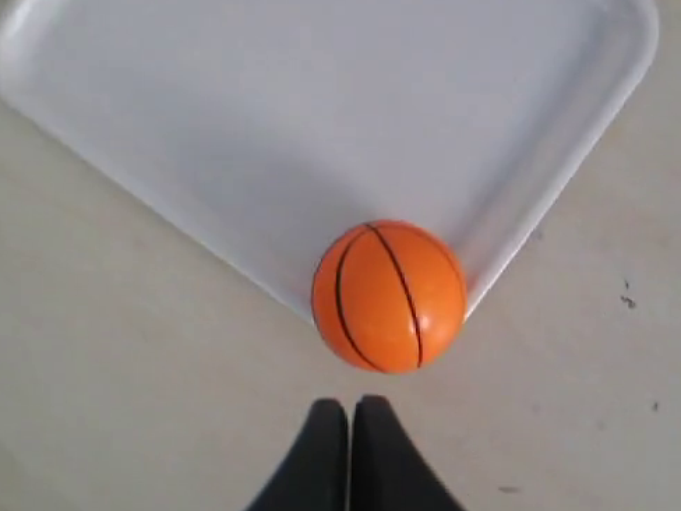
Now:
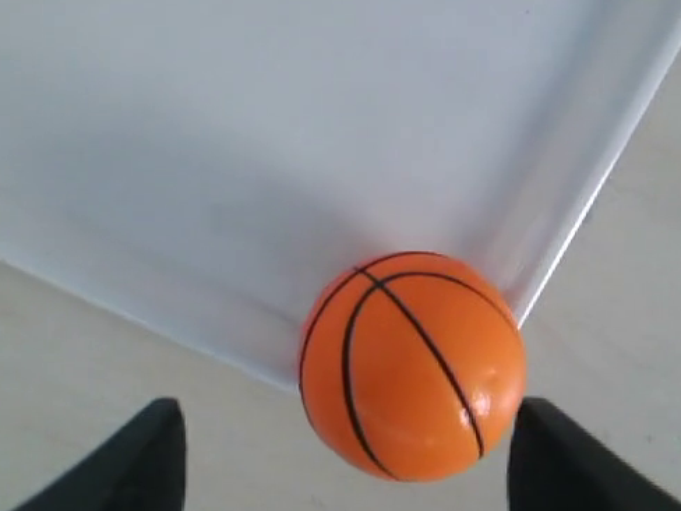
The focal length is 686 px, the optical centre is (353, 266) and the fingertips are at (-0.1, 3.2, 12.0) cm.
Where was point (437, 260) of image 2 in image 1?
[418, 227]
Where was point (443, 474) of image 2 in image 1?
[395, 368]
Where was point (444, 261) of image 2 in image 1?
[423, 229]
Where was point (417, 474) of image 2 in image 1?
[378, 361]
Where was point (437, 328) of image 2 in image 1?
[405, 261]
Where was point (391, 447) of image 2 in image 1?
[362, 335]
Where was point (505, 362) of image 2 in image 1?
[448, 301]
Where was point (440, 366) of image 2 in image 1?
[401, 284]
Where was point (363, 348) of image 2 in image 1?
[353, 263]
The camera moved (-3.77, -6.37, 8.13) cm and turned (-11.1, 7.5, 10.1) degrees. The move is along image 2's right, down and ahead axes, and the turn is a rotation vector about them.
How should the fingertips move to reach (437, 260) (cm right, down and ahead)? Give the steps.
Same point in image 1: (418, 227)
Lens distortion: small
Corrected for the turn = (418, 227) rotated by (11.1, -7.5, -10.1) degrees = (309, 88)
Disparity in y = 88 − 260 = -172 px
Pixels from centre = 88 − 266 = -178 px
Depth = (focal length × move down − pixels from centre × move ahead) ÷ disparity = (686 × (-6.37) − (-178) × 8.13) ÷ (-172) = (-4369.82 − (-1447.14)) ÷ (-172) = -2922.68 ÷ (-172) = 17.0 cm
Right of the camera = (x − centre x) × depth ÷ focal length = (437 − 353) × 17.0 ÷ 686 = 2.1 cm
Down from the camera = (y − centre y) × depth ÷ focal length = (260 − 266) × 17.0 ÷ 686 = -0.1 cm
From the fingertips = (right, down, depth) − fingertips = (2.1, -0.1, 17.0) − (-0.1, 3.2, 12.0) = (2.2, -3.3, 5.0) cm
Between the fingers? no
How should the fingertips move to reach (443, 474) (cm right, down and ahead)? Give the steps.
Same point in image 1: (395, 368)
Lens distortion: small
Corrected for the turn = (395, 368) rotated by (11.1, -7.5, -10.1) degrees = (311, 234)
Disparity in y = 234 − 474 = -240 px
Pixels from centre = 234 − 266 = -32 px
Depth = (focal length × move down − pixels from centre × move ahead) ÷ disparity = (686 × (-6.37) − (-32) × 8.13) ÷ (-240) = (-4369.82 − (-260.16)) ÷ (-240) = -4109.66 ÷ (-240) = 17.1 cm
Right of the camera = (x − centre x) × depth ÷ focal length = (443 − 353) × 17.1 ÷ 686 = 2.2 cm
Down from the camera = (y − centre y) × depth ÷ focal length = (474 − 266) × 17.1 ÷ 686 = 5.2 cm
From the fingertips = (right, down, depth) − fingertips = (2.2, 5.2, 17.1) − (-0.1, 3.2, 12.0) = (2.3, 2.0, 5.1) cm
Between the fingers? no
